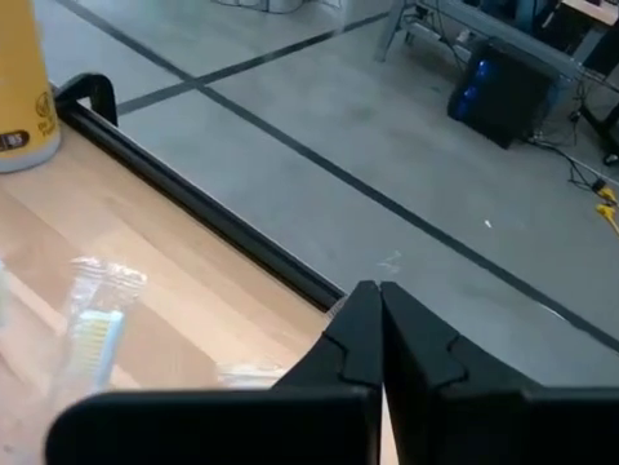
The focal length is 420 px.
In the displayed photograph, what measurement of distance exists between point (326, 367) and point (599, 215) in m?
2.814

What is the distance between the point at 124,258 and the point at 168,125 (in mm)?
1634

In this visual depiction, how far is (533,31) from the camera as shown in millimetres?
2592

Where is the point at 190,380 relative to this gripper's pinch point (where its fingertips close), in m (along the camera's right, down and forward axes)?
(-0.110, 0.096, 0.220)

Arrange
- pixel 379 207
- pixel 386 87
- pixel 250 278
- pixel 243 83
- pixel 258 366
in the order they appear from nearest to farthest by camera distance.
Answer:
pixel 258 366
pixel 250 278
pixel 379 207
pixel 243 83
pixel 386 87

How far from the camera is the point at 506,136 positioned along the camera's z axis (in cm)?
257.4

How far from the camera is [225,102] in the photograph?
6.924 feet

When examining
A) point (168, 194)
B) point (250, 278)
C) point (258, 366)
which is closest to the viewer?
point (258, 366)

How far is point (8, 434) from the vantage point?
28.0 cm

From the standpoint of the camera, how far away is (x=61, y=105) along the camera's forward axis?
0.468m

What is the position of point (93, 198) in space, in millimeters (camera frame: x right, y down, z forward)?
(-210, -33, 423)

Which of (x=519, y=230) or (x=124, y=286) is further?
(x=519, y=230)

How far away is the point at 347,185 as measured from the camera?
6.289 feet

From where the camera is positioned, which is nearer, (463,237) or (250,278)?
(250,278)

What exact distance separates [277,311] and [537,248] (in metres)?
1.941

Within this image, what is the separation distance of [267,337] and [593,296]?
1.993 metres

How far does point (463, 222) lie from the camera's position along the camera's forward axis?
1952 millimetres

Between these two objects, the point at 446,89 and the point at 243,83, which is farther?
the point at 446,89

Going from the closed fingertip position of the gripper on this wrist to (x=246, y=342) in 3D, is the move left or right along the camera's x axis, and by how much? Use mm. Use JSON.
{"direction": "left", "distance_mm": 71}

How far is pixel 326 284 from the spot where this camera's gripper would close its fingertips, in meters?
0.288

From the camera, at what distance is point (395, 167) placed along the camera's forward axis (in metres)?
2.111

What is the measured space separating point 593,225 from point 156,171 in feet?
8.185

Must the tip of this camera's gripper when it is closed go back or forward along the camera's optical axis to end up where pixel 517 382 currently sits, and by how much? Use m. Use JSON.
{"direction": "back", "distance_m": 0.051}

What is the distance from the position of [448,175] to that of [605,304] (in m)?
0.963

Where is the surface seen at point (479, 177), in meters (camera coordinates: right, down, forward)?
(0.943, -0.305, 2.247)

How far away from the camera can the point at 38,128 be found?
412 mm

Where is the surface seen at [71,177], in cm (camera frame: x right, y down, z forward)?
(-23.6, -5.5, 43.4)
